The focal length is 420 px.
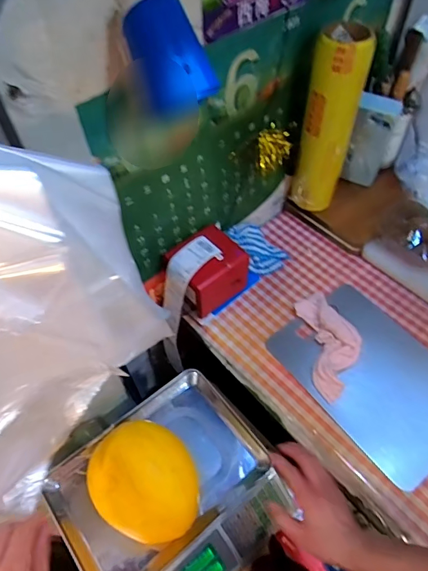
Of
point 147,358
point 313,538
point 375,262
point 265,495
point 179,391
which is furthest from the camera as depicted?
point 147,358

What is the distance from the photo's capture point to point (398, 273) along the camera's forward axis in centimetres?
92.1

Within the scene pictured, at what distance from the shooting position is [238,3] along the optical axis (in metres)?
0.61

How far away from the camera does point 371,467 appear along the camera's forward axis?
26.95 inches

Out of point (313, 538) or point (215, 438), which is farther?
point (215, 438)

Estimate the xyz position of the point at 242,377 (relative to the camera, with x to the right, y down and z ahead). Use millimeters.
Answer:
(54, 175, 798)

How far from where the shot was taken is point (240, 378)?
80.1 centimetres

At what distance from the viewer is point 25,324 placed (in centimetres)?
30.5

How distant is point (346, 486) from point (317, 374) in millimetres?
188

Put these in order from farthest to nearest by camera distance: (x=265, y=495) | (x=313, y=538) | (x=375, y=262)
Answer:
(x=375, y=262) → (x=265, y=495) → (x=313, y=538)

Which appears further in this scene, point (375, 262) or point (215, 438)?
point (375, 262)

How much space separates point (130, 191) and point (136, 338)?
10.95 inches

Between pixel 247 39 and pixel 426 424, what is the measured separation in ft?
2.39

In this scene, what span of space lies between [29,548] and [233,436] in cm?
43.0

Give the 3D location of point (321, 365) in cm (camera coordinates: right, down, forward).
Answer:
(19.6, 14.6, 76.5)

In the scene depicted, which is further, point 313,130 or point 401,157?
point 401,157

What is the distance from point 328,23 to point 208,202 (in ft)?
1.24

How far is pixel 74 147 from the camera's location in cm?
56.6

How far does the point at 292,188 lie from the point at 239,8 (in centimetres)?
43.6

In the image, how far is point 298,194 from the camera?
969 mm

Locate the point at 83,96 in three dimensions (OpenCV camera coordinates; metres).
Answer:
(-0.165, -0.240, 0.532)

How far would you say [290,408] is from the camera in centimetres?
74.6

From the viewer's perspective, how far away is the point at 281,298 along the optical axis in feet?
2.92
